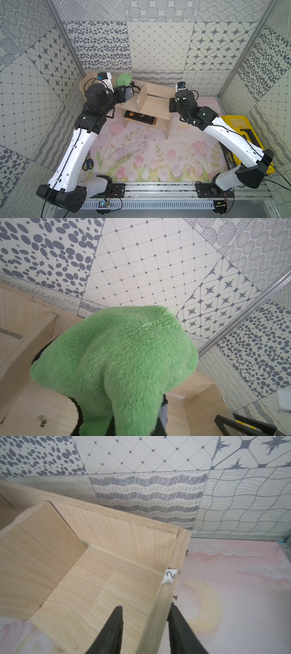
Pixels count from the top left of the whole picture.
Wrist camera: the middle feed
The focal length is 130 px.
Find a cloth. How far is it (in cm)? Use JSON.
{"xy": [122, 358], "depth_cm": 7.2}
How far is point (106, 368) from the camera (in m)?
0.07
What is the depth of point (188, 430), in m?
0.33
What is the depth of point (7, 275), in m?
0.37
